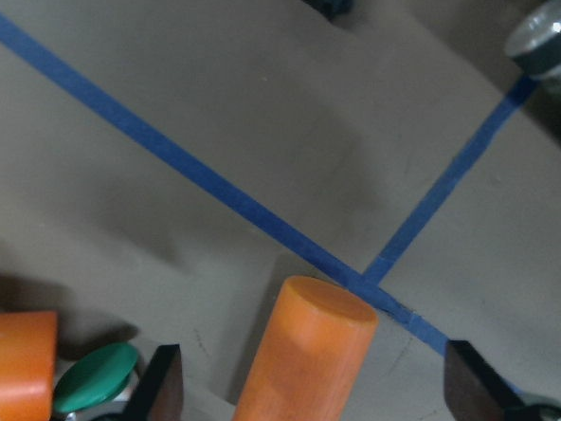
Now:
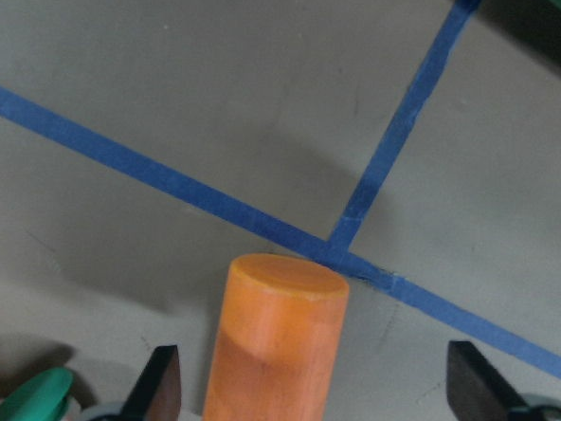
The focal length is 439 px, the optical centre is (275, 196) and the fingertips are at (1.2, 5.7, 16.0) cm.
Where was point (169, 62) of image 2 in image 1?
[261, 108]
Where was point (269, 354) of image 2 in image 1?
[307, 361]
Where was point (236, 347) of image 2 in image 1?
[280, 351]
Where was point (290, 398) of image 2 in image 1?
[318, 401]
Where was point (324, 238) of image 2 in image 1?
[360, 272]
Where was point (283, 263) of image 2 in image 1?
[326, 288]
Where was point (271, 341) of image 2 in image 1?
[311, 351]
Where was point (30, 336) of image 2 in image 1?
[105, 312]
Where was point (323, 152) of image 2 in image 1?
[372, 200]
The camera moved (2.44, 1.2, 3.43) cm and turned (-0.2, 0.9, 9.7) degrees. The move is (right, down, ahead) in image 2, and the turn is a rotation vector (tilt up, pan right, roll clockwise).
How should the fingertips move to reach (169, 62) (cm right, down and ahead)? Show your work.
Match in image 1: (261, 108)
Lens distortion: small
With the camera's turn undone = (261, 108) rotated by (0.2, -0.9, -9.7) degrees = (239, 111)
Shift in x = 239 − 169 = 70 px
Pixels from centre = 239 − 275 = -36 px
Depth = (focal length × move right − pixels from centre × move ahead) ÷ shift = (439 × 2.44 − (-36) × 3.43) ÷ 70 = (1071.16 − (-123.48)) ÷ 70 = 1194.64 ÷ 70 = 17.1 cm
Right of the camera = (x − centre x) × depth ÷ focal length = (169 − 275) × 17.1 ÷ 439 = -4.1 cm
Down from the camera = (y − centre y) × depth ÷ focal length = (62 − 196) × 17.1 ÷ 439 = -5.2 cm
From the fingertips = (right, down, depth) − fingertips = (-4.1, -5.2, 17.1) − (1.2, 5.7, 16.0) = (-5.3, -10.9, 1.1) cm
Between the fingers? no
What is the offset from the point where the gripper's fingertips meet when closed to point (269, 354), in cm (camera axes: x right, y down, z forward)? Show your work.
Match in image 1: (307, 361)
Lens distortion: small
With the camera's turn undone = (307, 361) rotated by (0.2, -0.9, -9.7) degrees = (327, 352)
Shift in x = 327 − 269 = 58 px
Pixels from centre = 327 − 275 = 52 px
Depth = (focal length × move right − pixels from centre × move ahead) ÷ shift = (439 × 2.44 − 52 × 3.43) ÷ 58 = (1071.16 − 178.36) ÷ 58 = 892.8 ÷ 58 = 15.4 cm
Right of the camera = (x − centre x) × depth ÷ focal length = (269 − 275) × 15.4 ÷ 439 = -0.2 cm
Down from the camera = (y − centre y) × depth ÷ focal length = (354 − 196) × 15.4 ÷ 439 = 5.5 cm
From the fingertips = (right, down, depth) − fingertips = (-0.2, 5.5, 15.4) − (1.2, 5.7, 16.0) = (-1.4, -0.2, -0.6) cm
Between the fingers? yes
